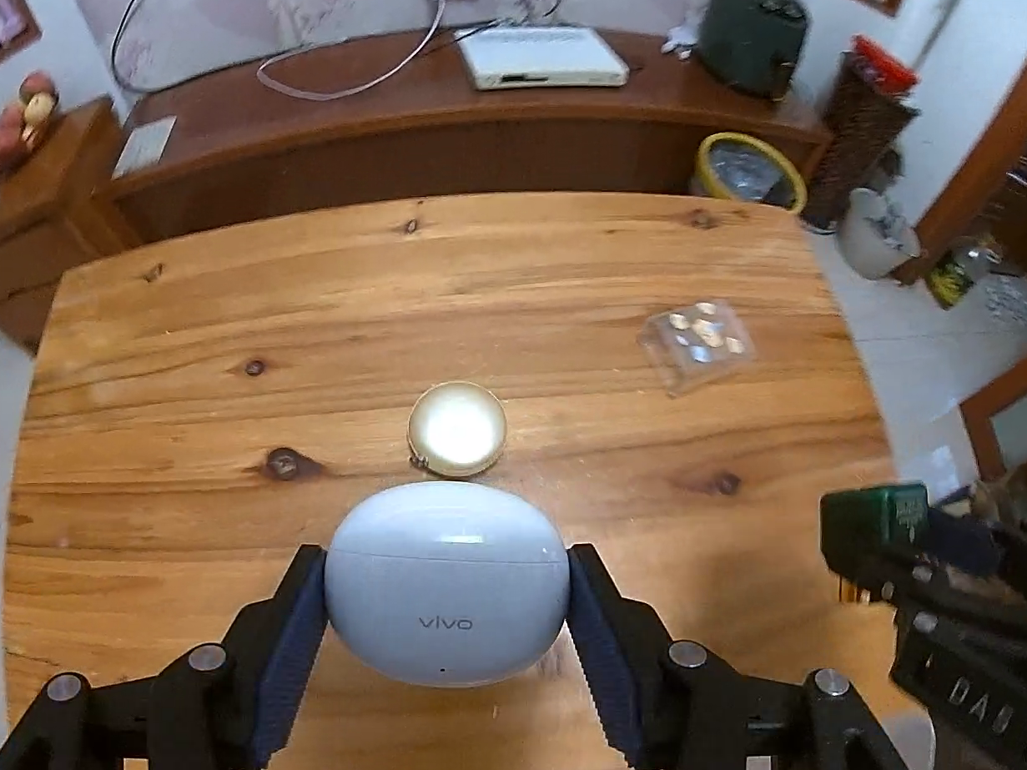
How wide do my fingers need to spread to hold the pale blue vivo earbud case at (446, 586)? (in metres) 0.049 metres
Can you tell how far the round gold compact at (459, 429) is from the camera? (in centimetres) 26.4 centimetres
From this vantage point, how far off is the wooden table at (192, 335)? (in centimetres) 31.2 centimetres
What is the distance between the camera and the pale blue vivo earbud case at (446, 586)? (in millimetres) 95 millimetres
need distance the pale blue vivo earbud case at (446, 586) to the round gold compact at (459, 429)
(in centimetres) 17.2 centimetres
